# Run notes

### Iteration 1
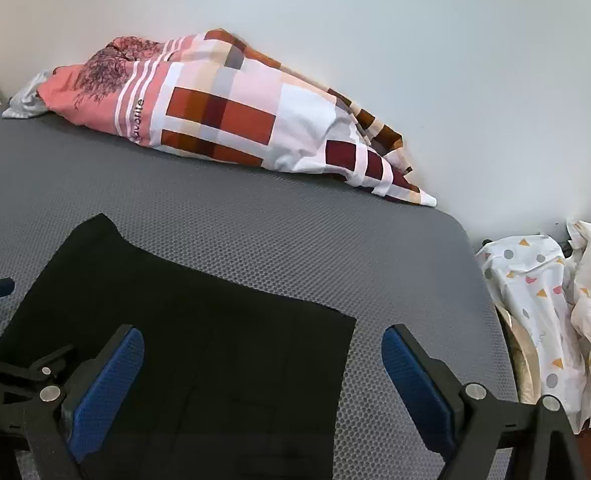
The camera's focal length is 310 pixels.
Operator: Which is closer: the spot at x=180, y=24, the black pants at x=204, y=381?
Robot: The black pants at x=204, y=381

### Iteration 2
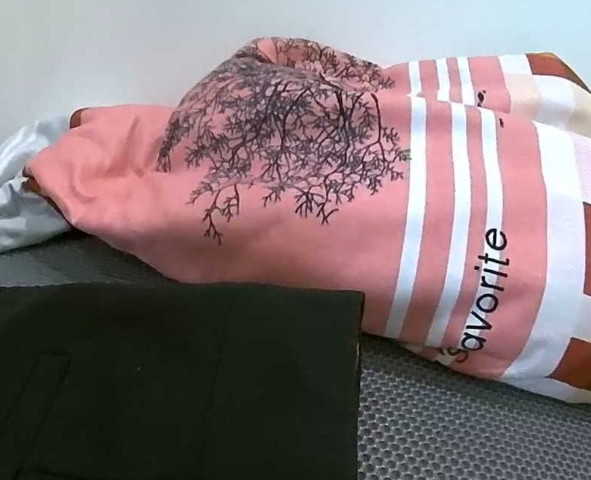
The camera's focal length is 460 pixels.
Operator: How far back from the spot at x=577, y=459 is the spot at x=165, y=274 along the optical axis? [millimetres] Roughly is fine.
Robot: 97 millimetres
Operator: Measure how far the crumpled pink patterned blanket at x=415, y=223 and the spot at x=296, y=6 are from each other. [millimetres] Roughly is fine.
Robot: 252 millimetres
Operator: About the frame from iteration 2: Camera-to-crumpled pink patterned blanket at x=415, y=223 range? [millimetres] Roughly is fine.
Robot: 220 millimetres
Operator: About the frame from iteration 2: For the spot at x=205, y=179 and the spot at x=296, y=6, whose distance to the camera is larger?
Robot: The spot at x=296, y=6
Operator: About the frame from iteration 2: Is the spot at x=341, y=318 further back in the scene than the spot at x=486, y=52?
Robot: No
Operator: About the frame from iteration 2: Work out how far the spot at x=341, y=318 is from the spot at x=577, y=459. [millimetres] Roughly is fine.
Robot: 157 millimetres
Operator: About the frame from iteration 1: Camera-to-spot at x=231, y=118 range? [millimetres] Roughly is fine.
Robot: 423 millimetres
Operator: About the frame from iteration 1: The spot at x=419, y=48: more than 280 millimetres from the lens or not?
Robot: Yes
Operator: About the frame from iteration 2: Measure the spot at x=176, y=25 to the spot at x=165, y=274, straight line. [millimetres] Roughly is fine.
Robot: 249 millimetres
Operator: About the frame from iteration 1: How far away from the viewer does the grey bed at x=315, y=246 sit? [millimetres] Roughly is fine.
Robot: 393 millimetres
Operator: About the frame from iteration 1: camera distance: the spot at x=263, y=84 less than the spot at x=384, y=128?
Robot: Yes
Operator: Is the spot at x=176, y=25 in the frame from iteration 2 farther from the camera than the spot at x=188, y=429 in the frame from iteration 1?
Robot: Yes
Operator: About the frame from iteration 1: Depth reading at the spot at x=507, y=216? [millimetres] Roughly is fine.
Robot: 666 millimetres
